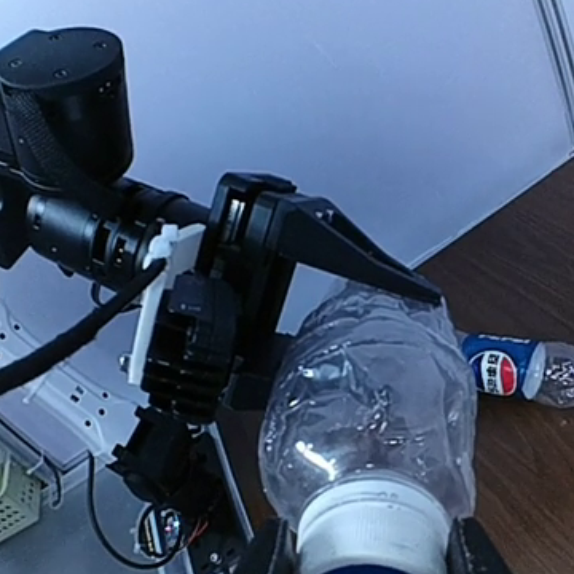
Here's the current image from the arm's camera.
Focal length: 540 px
### Subtracting the camera distance of the cap @ <373, 533> from that of the bottle @ <557, 373>, is the result positive or negative?
positive

### To increase the gap between the bottle @ <557, 373> and the cap @ <373, 533> by moving only the bottle @ <557, 373>, do I sweep it right or left in the image?
right

### The bottle @ <557, 373> would vanish from the frame earliest under a pan in which direction, right or left?
left

